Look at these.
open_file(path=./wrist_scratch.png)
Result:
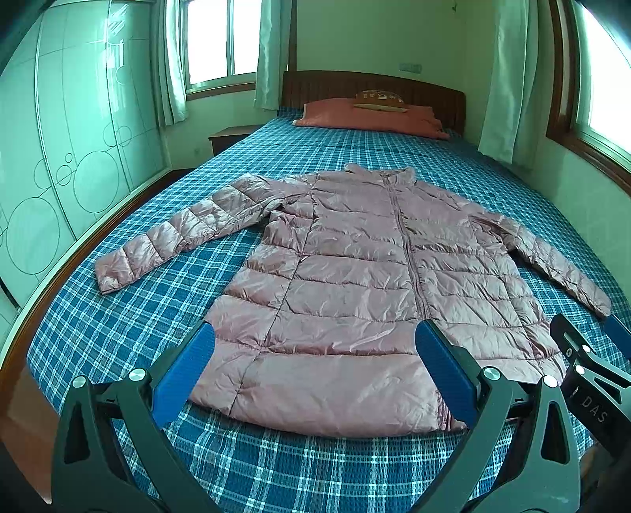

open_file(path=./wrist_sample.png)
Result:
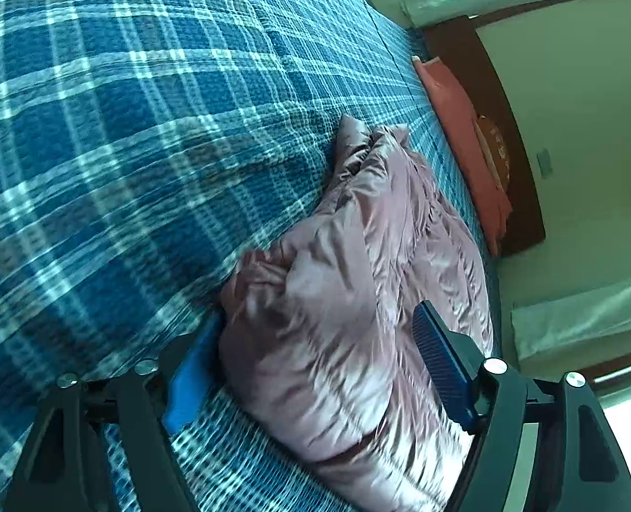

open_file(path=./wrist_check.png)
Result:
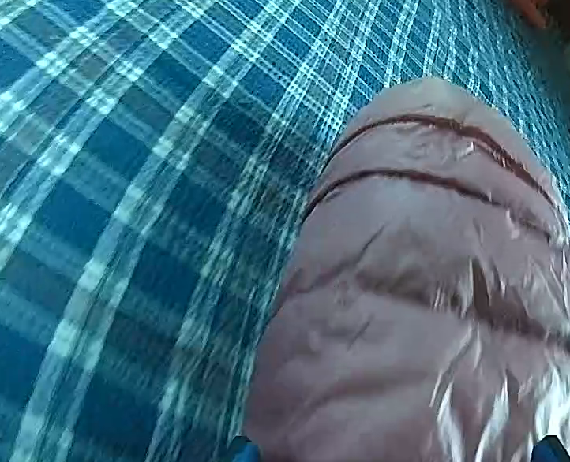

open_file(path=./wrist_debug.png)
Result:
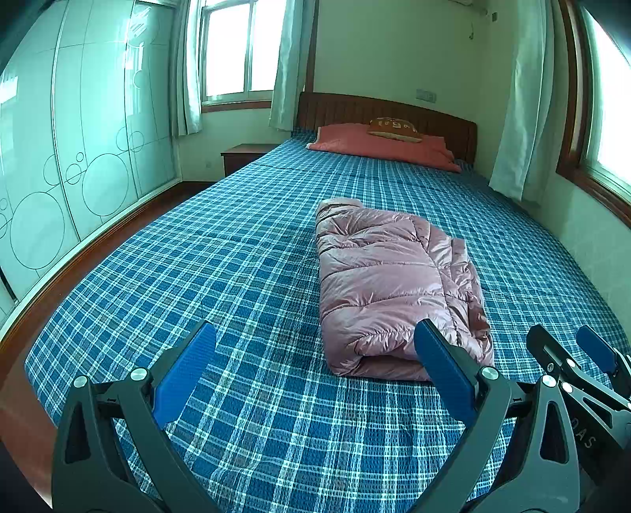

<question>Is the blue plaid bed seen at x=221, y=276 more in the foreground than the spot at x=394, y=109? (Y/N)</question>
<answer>Y.</answer>
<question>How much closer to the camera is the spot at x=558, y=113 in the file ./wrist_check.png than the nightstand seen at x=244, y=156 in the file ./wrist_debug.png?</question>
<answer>87.4 cm.</answer>
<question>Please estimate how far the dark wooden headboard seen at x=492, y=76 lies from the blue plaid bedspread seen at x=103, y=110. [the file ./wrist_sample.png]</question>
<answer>190.7 cm.</answer>
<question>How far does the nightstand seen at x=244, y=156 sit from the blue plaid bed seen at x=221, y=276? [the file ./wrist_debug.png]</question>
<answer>158.4 cm.</answer>
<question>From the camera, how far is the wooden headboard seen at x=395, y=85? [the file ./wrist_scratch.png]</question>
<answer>149.5 cm.</answer>
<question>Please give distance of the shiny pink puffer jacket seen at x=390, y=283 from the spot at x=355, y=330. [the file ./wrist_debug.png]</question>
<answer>9.1 cm.</answer>
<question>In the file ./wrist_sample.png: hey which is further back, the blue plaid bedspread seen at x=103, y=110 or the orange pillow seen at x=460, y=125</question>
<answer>The orange pillow.</answer>
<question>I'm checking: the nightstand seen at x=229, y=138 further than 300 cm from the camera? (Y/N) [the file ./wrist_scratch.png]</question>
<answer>N.</answer>
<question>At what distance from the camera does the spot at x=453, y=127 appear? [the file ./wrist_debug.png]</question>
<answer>154.7 cm.</answer>
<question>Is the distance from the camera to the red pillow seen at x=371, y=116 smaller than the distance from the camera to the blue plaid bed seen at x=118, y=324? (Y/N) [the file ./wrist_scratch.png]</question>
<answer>N.</answer>
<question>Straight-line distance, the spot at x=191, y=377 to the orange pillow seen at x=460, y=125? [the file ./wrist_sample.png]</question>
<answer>138.9 cm.</answer>
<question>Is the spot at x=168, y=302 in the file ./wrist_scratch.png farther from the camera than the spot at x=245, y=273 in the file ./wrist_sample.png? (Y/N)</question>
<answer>Y.</answer>
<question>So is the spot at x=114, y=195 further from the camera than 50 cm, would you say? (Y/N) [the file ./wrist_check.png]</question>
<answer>N.</answer>
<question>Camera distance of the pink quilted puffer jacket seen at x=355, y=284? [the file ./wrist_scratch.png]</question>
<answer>30.4 cm.</answer>
